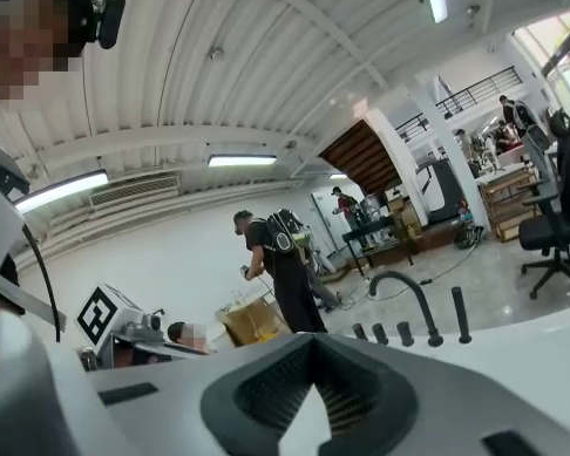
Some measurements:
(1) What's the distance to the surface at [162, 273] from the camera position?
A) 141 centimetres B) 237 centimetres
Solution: B
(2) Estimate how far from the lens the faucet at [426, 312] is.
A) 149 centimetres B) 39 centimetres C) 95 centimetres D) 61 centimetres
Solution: B
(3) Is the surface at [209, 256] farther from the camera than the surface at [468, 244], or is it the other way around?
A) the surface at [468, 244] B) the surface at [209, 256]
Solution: B
